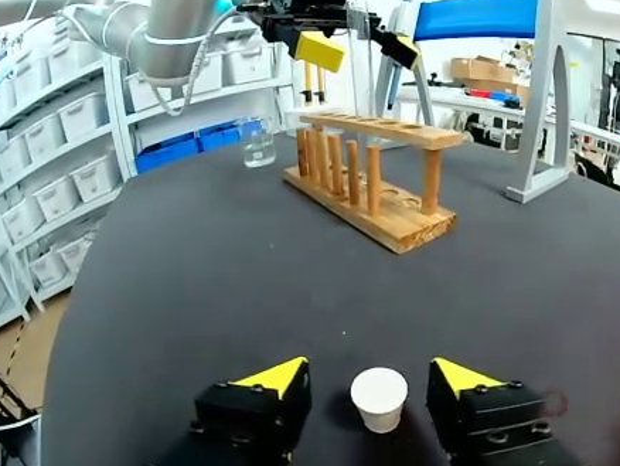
Looking through the camera, the surface at (214, 283) is about 21.8 cm away.
The offset in depth of the surface at (497, 41) relative to the black desk at (266, 264) is 274.4 cm.
From the lens, the surface at (415, 21) is about 36.5 cm away.
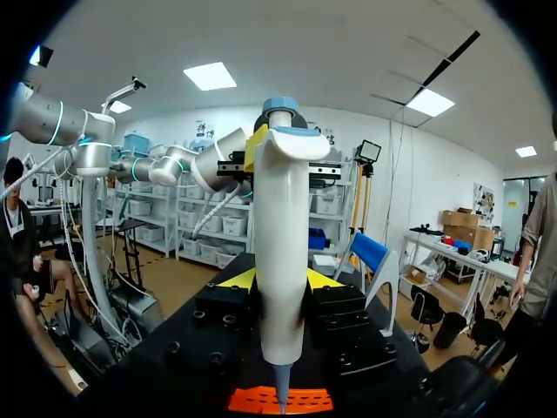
Looking through the camera, the surface at (379, 111) is about 237.3 cm away.
The offset in depth of the surface at (347, 263) relative to the surface at (177, 168) is 24.3 cm.
From the lens, the pipette at (280, 245) is about 9.1 cm away.
